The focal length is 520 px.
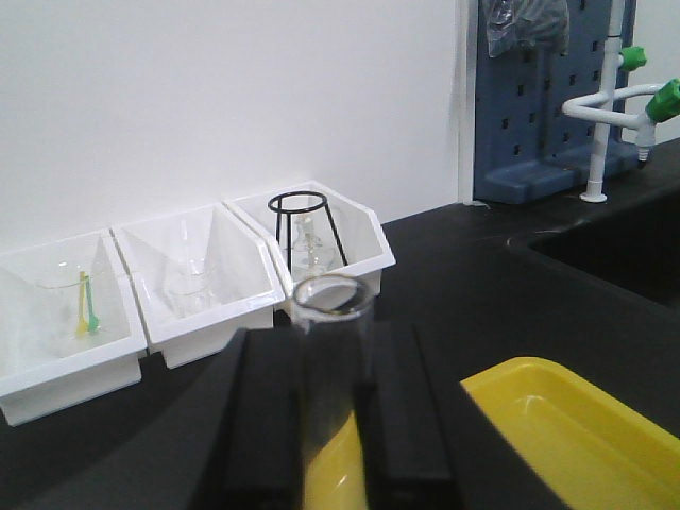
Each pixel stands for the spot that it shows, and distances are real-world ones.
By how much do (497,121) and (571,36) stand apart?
0.223 metres

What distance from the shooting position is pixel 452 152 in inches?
39.49

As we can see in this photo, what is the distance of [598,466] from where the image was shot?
0.444 metres

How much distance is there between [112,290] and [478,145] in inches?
27.65

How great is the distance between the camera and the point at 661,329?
61.2 centimetres

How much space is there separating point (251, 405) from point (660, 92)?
80.2 centimetres

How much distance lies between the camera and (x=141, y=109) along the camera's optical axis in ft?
2.334

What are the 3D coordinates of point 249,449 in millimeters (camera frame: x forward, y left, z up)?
(80, 12, -33)

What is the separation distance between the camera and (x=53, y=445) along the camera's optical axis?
516 millimetres

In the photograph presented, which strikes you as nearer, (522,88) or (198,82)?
(198,82)

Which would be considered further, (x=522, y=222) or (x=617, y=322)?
(x=522, y=222)

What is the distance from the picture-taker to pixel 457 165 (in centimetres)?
102.0

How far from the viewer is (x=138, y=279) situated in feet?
1.906

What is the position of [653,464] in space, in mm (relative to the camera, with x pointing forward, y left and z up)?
(424, -259, -185)

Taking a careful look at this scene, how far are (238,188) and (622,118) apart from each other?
0.577 meters

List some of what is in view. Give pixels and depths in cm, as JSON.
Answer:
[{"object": "white tap", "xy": [606, 117], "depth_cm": 79.9}, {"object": "tube", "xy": [332, 352], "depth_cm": 9.6}, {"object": "yellow tray", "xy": [580, 424], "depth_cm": 48.1}, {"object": "blue pegboard", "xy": [547, 96], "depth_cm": 103.7}]

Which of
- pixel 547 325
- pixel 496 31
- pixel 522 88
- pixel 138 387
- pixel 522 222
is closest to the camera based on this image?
pixel 138 387

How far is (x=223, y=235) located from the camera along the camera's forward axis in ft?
2.511
